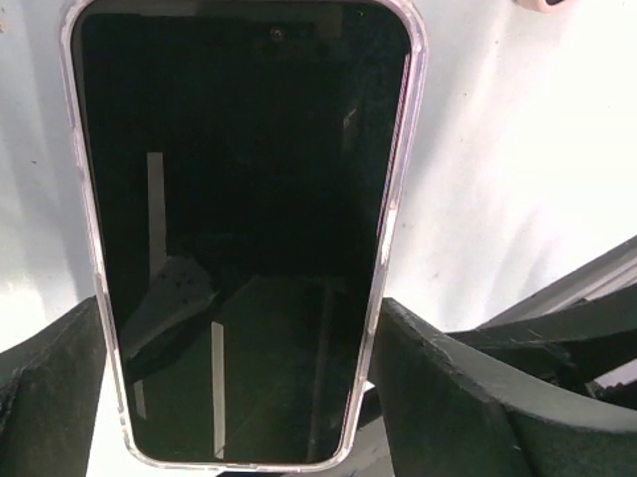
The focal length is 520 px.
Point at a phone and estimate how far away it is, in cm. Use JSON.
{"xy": [245, 115], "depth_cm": 11.1}
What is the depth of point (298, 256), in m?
0.130
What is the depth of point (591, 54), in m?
0.258
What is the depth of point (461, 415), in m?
0.083
